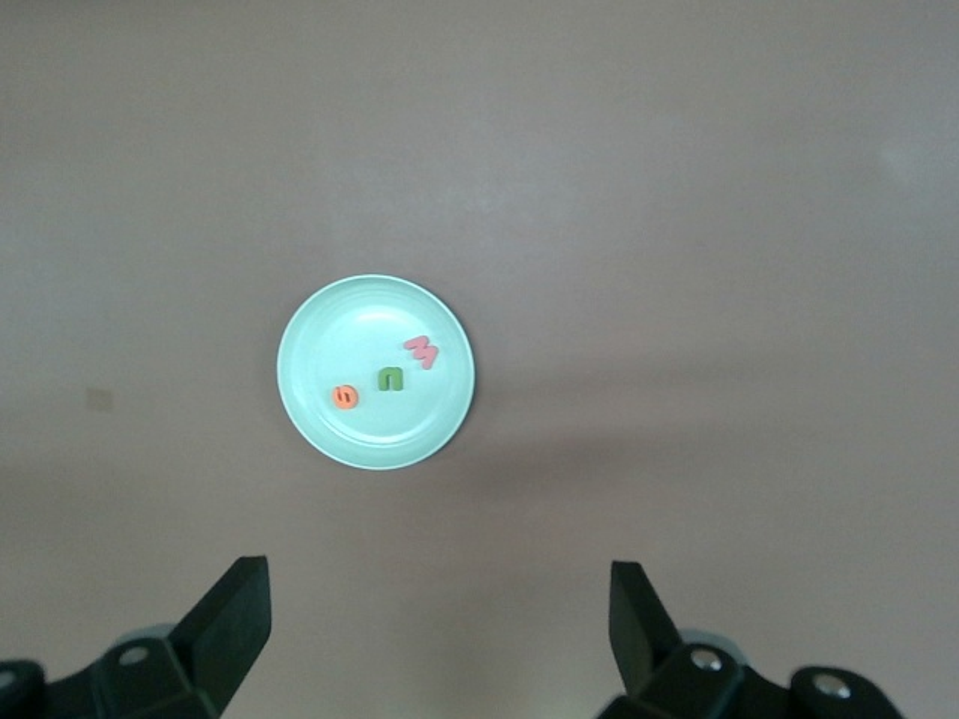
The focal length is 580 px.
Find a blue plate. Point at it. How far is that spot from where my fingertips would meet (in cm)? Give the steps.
Where the fingertips would meet: pixel (445, 572), depth ≈ 16.4 cm
Blue plate: pixel (375, 363), depth ≈ 60.1 cm
Forward = object depth - fingertip depth = 60.1 - 16.4 = 43.7 cm
Right of the fingertips ≈ -10.1 cm
Down from the fingertips ≈ -5.8 cm
Distance = √(forward² + right² + down²) = √(43.7² + (-10.1)² + (-5.8)²) = 45.2 cm
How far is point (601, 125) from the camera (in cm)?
56.0
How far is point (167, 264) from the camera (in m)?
0.602
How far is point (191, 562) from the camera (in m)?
0.649
